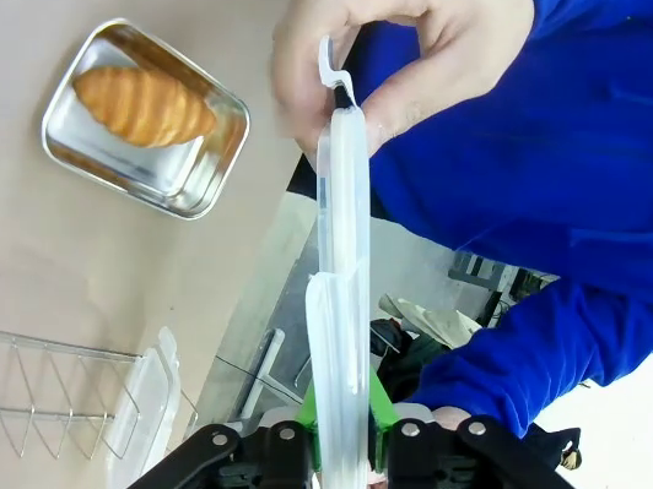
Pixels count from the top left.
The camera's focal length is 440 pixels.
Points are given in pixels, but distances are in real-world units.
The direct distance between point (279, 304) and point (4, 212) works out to 66.0 in.
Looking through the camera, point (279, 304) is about 77.4 in away.
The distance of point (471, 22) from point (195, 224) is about 14.9 in.
